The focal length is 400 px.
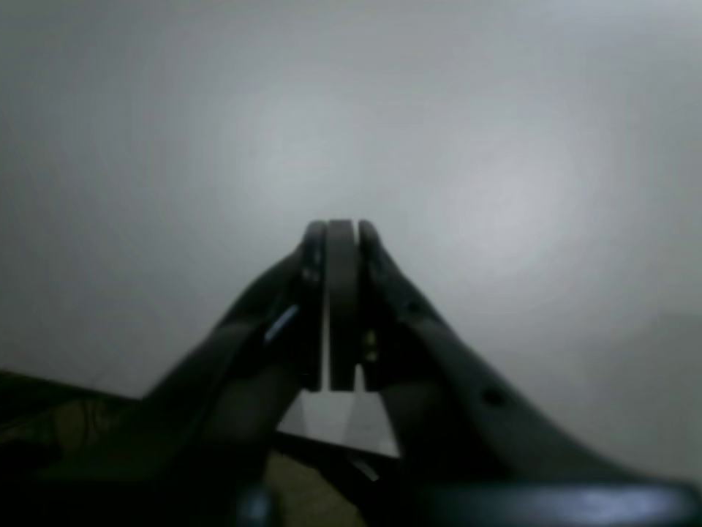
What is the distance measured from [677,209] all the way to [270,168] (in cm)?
18.2

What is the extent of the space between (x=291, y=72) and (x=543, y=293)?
154mm

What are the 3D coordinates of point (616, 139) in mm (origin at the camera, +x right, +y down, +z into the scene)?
(121, -56, 185)

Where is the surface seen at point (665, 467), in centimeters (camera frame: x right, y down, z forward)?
(12.7, 8.2, 16.1)

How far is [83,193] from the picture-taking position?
0.182 m

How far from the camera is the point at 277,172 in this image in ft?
0.599

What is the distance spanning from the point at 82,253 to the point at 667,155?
270 mm

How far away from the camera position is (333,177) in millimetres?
183

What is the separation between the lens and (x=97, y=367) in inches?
6.78

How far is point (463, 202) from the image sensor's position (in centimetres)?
18.1

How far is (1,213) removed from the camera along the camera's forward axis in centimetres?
18.0

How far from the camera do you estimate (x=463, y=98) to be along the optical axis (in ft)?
0.615

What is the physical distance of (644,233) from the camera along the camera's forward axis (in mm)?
177

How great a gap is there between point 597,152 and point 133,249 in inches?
8.51

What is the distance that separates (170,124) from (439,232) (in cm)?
13.6

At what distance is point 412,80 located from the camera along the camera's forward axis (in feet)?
0.621

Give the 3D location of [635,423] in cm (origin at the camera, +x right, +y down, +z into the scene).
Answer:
(11.7, 6.6, 16.5)

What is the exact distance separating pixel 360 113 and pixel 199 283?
10.8cm
